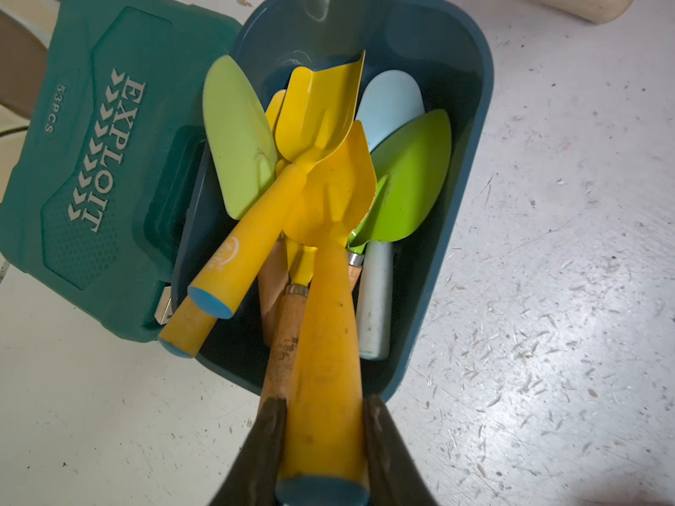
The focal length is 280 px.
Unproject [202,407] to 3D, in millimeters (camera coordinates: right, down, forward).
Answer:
(-127, 135, 259)

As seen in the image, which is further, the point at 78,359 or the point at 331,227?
the point at 78,359

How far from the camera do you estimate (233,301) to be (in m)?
0.130

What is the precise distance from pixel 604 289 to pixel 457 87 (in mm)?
166

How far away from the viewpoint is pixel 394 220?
0.190 m

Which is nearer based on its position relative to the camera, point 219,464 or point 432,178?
point 432,178

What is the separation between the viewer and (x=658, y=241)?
0.665ft

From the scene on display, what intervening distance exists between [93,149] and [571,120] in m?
0.366

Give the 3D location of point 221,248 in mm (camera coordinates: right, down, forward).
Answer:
(-58, -2, 137)

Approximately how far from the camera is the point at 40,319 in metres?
0.298

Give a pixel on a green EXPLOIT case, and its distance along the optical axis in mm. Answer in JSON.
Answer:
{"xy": [95, 153], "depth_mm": 217}

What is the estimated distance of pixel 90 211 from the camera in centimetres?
21.9

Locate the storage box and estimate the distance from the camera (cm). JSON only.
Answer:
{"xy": [476, 88], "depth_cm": 16.6}

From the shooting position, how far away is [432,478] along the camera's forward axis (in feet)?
0.739

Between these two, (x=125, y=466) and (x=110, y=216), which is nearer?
(x=110, y=216)

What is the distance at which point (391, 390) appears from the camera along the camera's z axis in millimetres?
169

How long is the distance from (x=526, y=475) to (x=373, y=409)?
8.72 inches

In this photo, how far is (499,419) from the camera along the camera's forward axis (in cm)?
21.8

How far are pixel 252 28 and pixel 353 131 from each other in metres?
0.094

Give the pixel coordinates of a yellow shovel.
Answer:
(327, 332)
